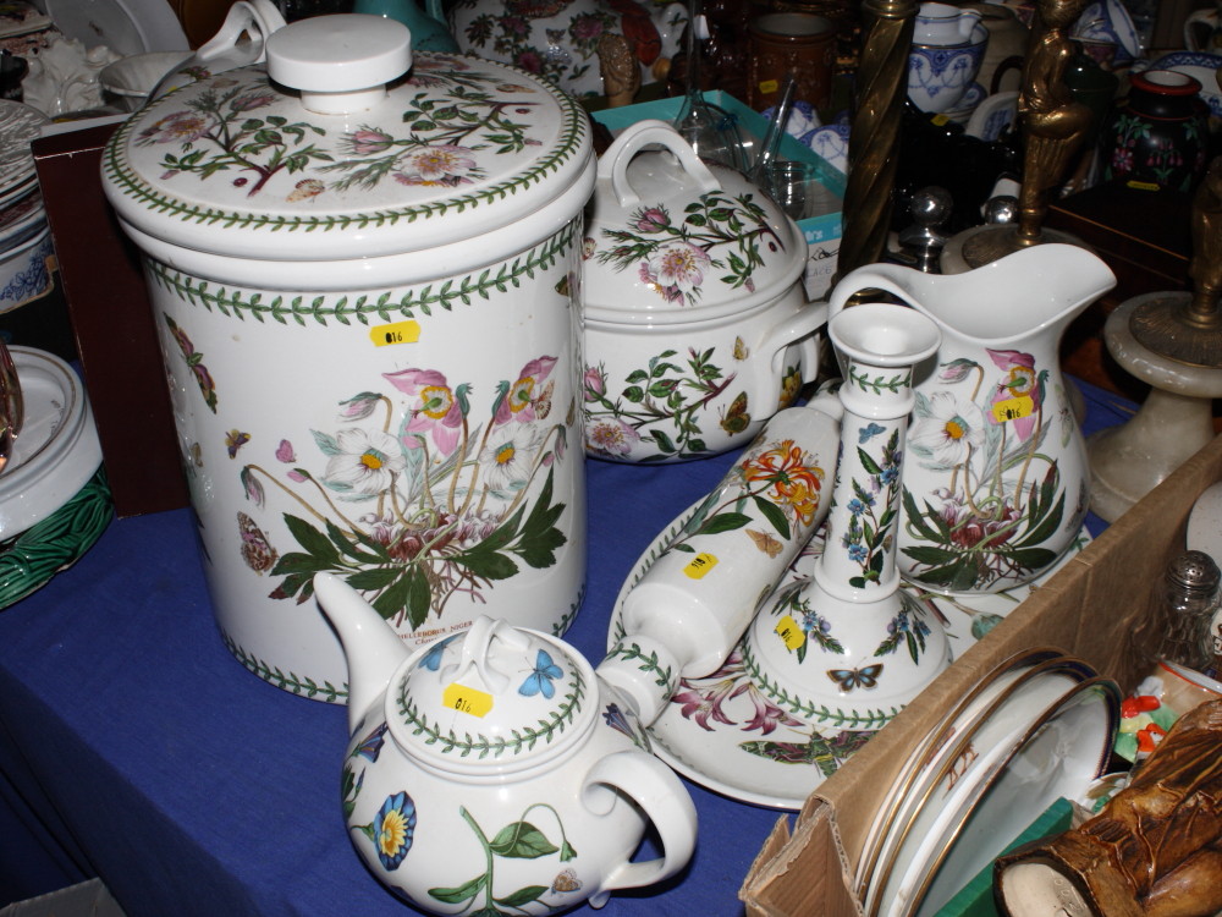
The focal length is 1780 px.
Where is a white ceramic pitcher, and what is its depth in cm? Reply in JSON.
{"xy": [992, 417], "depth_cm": 98.1}
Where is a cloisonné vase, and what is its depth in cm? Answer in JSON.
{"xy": [1159, 132], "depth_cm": 134.4}
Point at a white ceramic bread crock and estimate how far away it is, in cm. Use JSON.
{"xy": [367, 333], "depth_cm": 86.5}
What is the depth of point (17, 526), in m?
1.08
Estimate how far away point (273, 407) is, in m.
0.89
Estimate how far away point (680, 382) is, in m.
1.11
